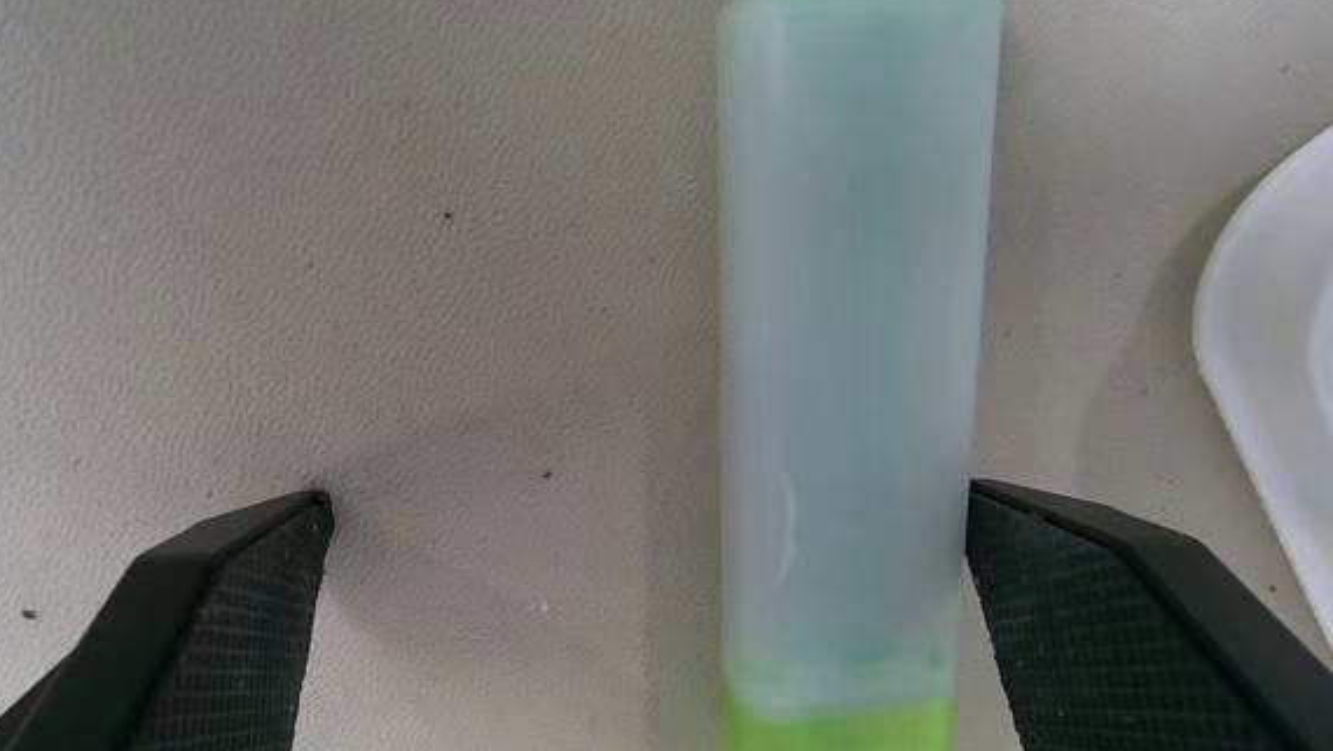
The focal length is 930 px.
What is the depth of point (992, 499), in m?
0.087
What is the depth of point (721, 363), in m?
0.094
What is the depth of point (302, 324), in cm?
9.0
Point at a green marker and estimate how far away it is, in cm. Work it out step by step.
Position in the image: (859, 574)
Endpoints: (721, 437), (971, 437)
Size in pixels = 971 - 721 = 250 px
True size ≈ 2.4 cm
Distance = focal length · true size / size in pixels = 930 · 2.4 / 250 = 8.9 cm
